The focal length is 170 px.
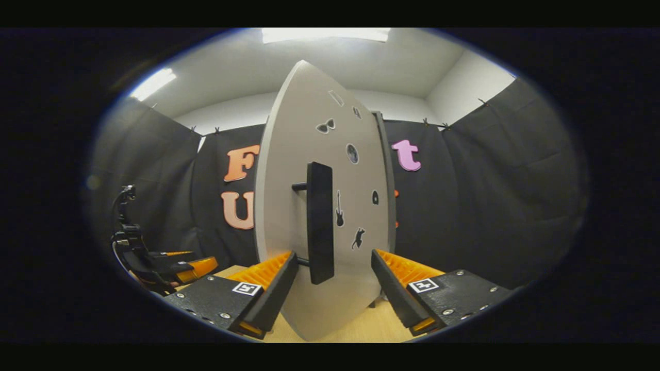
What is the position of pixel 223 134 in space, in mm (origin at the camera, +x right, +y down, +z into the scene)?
(-936, -546, 1125)

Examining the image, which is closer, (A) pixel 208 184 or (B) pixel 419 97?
(A) pixel 208 184

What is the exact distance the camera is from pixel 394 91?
6.614 ft

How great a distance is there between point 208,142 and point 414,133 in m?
1.761

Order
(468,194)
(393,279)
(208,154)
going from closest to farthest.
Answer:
(393,279) → (468,194) → (208,154)

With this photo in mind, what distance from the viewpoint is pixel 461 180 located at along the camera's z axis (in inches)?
37.60

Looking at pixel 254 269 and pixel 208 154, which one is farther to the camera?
pixel 208 154

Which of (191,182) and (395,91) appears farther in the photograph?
(395,91)

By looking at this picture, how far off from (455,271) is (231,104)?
9.018 ft

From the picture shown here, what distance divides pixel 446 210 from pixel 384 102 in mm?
1934

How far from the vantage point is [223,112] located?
5.734 ft

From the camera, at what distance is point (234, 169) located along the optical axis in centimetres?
102.2

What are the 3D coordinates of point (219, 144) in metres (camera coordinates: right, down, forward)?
(-0.922, -0.430, 1.089)

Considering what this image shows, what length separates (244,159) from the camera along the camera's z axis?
1.036 meters

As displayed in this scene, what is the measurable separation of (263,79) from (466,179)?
8.499 feet

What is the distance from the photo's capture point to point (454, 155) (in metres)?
1.028

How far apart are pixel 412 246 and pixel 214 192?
146.7cm

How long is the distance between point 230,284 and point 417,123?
1583 millimetres

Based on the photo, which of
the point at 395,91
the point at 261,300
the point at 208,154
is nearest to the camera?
the point at 261,300

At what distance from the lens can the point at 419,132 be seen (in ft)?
3.844

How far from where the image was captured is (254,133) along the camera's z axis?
3.617 feet

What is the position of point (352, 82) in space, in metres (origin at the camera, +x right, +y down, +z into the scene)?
(0.307, -1.725, 1.856)

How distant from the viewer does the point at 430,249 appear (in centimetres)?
91.9
